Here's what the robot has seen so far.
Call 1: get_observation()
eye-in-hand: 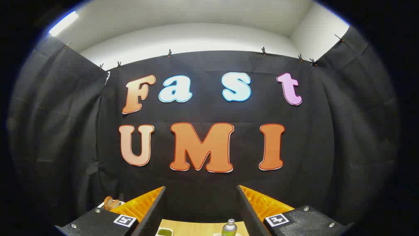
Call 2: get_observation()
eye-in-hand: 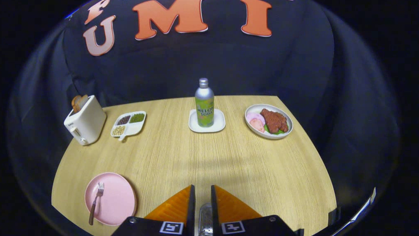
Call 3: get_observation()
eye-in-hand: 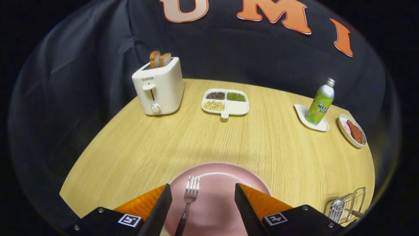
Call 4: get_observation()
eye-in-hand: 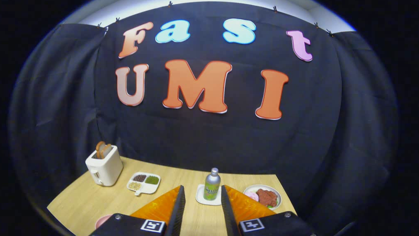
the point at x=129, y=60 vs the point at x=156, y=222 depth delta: 25.8 inches
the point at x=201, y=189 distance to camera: 22.6 inches
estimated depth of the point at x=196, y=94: 28.1 inches
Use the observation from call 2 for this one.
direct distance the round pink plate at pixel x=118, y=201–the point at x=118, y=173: 4.6 inches
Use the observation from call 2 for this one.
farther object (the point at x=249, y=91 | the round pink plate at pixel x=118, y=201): The point at x=249, y=91
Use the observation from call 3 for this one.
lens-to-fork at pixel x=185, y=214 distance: 7.2 inches
